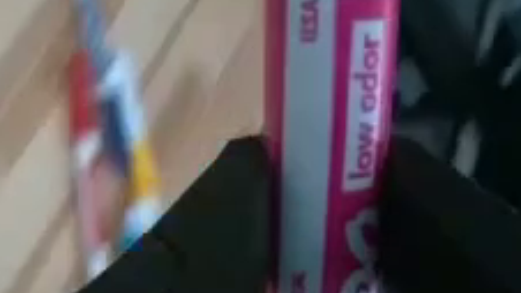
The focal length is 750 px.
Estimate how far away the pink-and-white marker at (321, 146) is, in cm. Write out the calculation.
Real size ≈ 1.4 cm
Opposite edges: (268, 144), (383, 150)
Size in the image = √((383 - 268)² + (150 - 144)²) = 115 px
Depth = focal length · real size / size in the image = 750 · 1.4 / 115 = 9.1 cm
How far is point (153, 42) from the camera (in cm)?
46.5
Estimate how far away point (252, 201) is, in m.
0.083
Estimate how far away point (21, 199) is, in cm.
37.5
